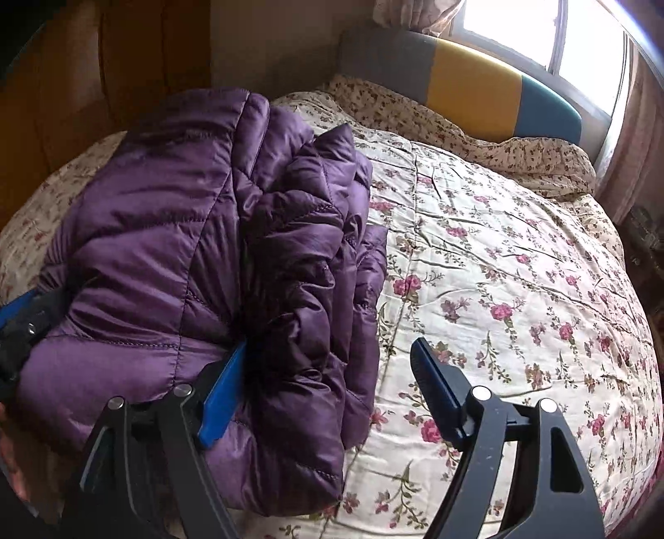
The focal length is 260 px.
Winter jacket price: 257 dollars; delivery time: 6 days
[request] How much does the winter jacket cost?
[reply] 257 dollars
[request] depth check: the floral bedspread at (518, 270) vs the spot at (435, 364), which is farther
[reply] The floral bedspread at (518, 270).
[request] What's the distance from my viewpoint to the spot at (194, 383)?
[reply] About 72 mm.
[request] How far is the spot at (361, 399) from the floral bedspread at (518, 270)?
[reply] About 249 mm.
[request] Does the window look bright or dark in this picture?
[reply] Bright
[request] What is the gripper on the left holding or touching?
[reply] A purple quilted puffer garment
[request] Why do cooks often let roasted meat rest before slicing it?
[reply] Resting helps the meat keep more of its juices when it is cut.
[request] What's the depth to the spot at (335, 220)?
[reply] About 123 mm.
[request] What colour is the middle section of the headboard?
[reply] Yellow
